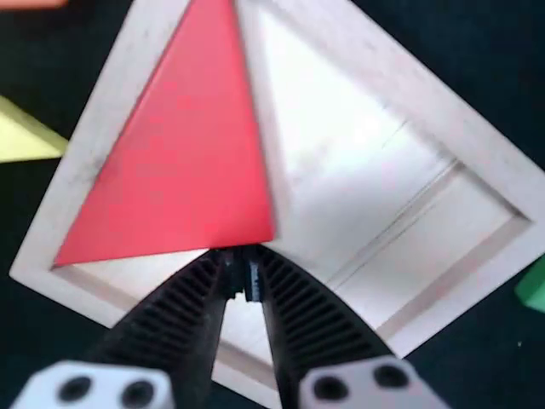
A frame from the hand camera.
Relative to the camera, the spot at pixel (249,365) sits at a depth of 15.1 centimetres.
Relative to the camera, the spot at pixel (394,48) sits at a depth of 9.8 centimetres.
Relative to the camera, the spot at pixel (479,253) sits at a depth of 12.3 centimetres.
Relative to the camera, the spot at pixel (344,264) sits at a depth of 13.1 centimetres.
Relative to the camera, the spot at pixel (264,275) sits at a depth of 11.3 centimetres.
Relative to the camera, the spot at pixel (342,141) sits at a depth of 11.2 centimetres.
